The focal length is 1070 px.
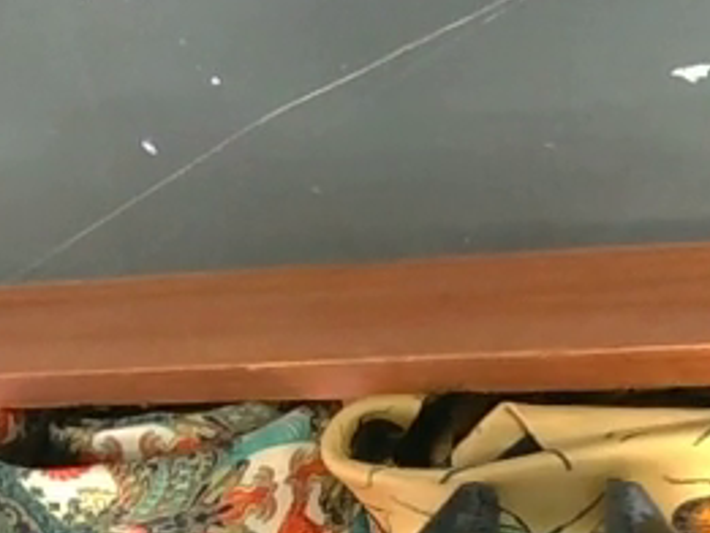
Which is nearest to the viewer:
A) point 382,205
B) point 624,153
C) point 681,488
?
point 681,488

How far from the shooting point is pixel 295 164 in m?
0.221

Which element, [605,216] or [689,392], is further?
[605,216]

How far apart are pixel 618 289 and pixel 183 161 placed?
97 mm

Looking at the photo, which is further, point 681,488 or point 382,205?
point 382,205

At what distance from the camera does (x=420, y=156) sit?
211mm

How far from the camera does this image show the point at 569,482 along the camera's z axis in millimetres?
145

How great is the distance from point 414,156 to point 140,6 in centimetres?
6.0

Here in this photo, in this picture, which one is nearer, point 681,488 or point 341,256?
point 681,488

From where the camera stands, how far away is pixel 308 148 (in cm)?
21.9

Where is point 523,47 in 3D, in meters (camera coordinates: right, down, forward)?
(0.031, -0.040, 0.197)

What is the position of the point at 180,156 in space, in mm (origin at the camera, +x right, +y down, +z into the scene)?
(-34, -22, 229)

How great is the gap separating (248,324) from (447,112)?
55 millimetres

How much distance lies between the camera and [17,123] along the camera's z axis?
0.784 ft

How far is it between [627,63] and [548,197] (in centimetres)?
3.0

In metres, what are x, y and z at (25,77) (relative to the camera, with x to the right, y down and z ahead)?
(-0.065, -0.038, 0.235)

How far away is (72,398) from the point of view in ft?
0.631

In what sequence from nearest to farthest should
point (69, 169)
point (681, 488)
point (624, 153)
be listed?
point (681, 488)
point (624, 153)
point (69, 169)

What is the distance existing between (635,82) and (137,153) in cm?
10.3

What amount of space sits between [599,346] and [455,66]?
7.1cm

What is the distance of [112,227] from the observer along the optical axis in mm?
240

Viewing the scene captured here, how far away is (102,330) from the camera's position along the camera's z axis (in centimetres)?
21.0

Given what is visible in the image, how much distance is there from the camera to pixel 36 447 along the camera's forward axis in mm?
186
